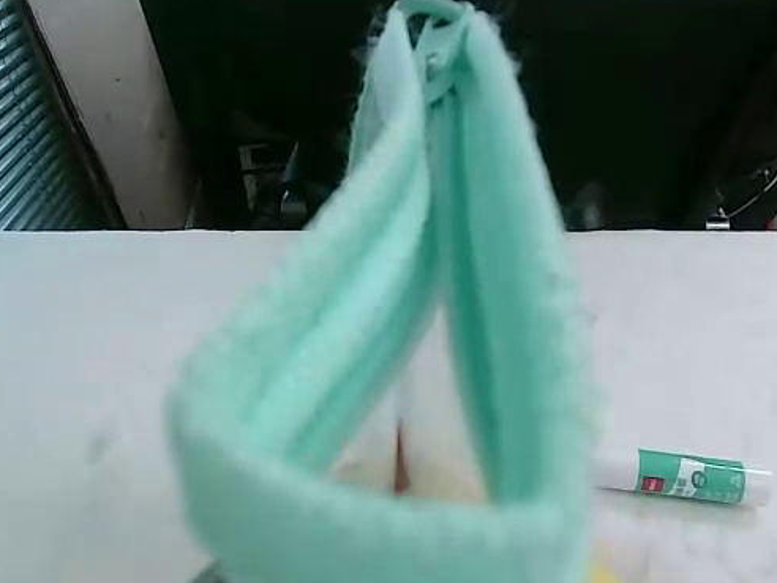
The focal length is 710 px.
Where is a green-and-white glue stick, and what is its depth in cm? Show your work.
Location: (695, 477)
Edges: (599, 466), (769, 486)
Size in the image = √((769 − 599)² + (486 − 466)²) = 171 px
Physical size ≈ 7.6 cm
Distance from the camera = focal length × physical size / size in the image = 710 × 7.6 / 171 = 31.6 cm
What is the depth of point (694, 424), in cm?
37.8
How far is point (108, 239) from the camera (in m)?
0.51
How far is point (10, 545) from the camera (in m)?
0.31
